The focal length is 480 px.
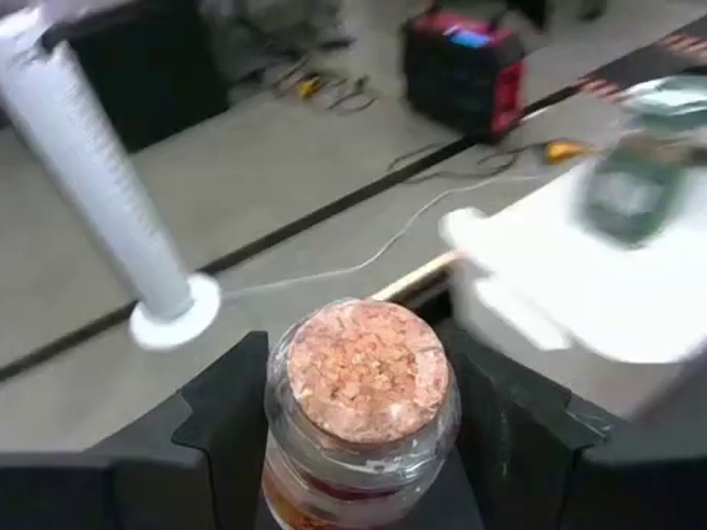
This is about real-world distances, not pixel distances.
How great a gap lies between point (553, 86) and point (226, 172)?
58.32 inches

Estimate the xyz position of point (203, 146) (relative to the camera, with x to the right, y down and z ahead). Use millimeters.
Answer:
(-718, -568, 2239)

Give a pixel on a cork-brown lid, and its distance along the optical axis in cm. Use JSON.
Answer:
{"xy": [367, 368], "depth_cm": 8.8}

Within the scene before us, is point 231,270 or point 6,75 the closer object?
point 6,75

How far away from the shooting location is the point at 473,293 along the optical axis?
0.306m

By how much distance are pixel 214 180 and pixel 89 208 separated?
36.70 inches

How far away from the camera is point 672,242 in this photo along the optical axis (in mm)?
354

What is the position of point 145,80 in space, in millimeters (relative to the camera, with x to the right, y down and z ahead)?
(-953, -845, 2109)

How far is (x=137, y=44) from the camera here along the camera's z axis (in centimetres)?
200.4

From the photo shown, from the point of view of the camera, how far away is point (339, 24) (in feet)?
9.833

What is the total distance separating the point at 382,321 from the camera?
0.311ft

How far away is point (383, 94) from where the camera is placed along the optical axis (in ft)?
7.621

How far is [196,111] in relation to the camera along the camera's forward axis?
2.340 metres

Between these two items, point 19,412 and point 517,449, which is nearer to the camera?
point 517,449

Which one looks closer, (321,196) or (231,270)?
(231,270)

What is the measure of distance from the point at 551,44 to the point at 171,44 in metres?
1.828

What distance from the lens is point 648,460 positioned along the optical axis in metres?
0.055

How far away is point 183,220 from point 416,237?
3.028ft
